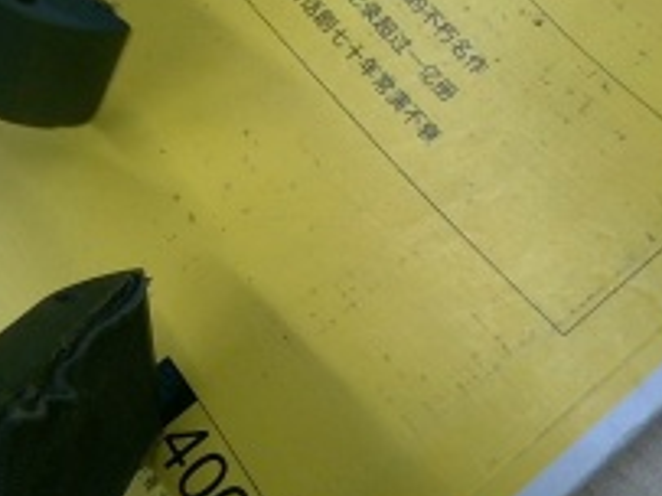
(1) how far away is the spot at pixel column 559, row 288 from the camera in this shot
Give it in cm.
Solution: The spot at pixel column 559, row 288 sits about 8.7 cm away.
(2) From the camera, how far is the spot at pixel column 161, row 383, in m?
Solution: About 0.096 m from the camera.
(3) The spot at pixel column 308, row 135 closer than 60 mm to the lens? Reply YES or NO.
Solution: NO.
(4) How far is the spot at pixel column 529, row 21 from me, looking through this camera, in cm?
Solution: 9.9 cm or so.
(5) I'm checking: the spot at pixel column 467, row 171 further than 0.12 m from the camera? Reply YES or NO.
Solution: NO.
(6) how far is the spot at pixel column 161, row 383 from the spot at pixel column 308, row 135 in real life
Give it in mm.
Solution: ~39 mm
